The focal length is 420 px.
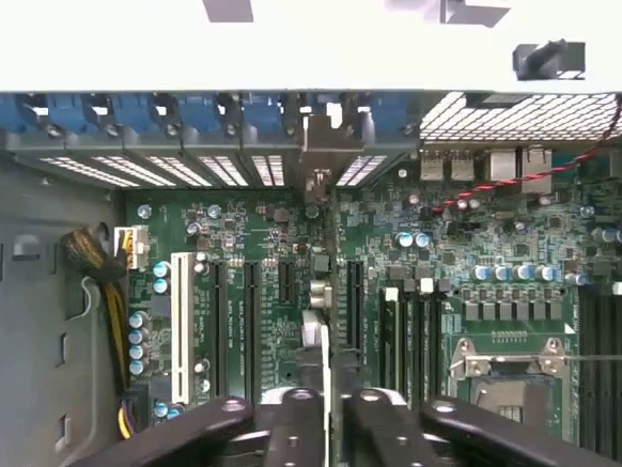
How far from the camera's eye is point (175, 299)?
238 millimetres

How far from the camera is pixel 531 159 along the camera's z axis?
232 millimetres

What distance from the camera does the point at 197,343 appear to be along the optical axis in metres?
0.248

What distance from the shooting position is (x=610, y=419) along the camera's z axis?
0.259m

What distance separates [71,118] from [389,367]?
207 millimetres

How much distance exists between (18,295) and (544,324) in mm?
278

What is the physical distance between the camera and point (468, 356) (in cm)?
25.3

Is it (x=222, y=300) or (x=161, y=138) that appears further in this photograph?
(x=222, y=300)

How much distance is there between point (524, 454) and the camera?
0.269 ft

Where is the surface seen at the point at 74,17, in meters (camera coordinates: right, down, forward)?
(-0.058, -0.053, 0.102)

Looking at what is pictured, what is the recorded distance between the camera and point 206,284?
0.250m

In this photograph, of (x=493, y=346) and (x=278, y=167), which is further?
(x=493, y=346)

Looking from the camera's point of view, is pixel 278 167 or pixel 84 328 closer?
pixel 278 167

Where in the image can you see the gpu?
[324,338]

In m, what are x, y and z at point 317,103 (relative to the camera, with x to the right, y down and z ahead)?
(0.002, -0.044, 0.144)

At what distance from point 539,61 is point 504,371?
0.204 m

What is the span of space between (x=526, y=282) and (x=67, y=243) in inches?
9.93

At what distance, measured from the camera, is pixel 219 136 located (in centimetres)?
14.5

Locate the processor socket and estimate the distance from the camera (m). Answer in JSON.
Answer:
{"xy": [508, 373], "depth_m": 0.255}
